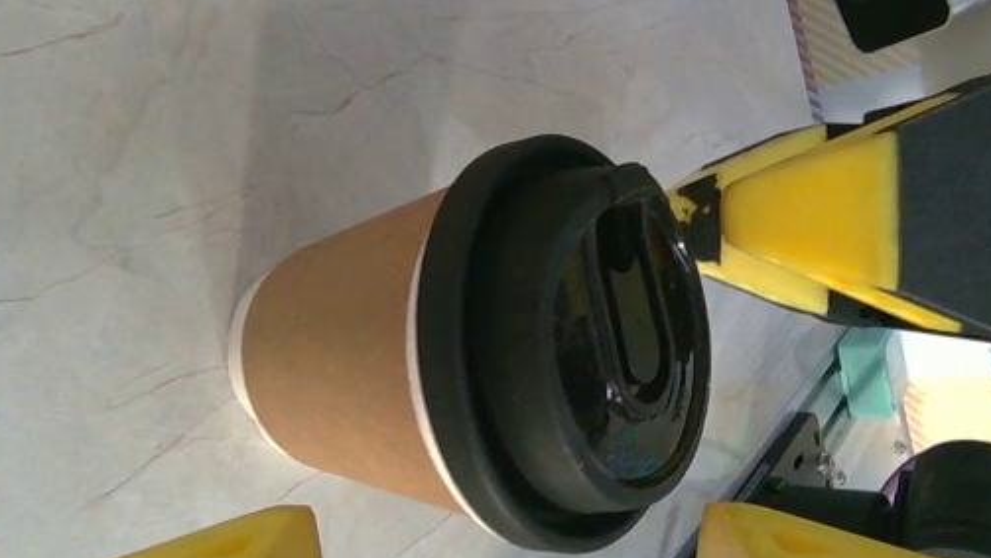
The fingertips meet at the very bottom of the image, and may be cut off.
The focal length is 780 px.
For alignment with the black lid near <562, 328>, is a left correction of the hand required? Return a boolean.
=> False
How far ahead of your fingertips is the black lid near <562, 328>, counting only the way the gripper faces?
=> 51 mm
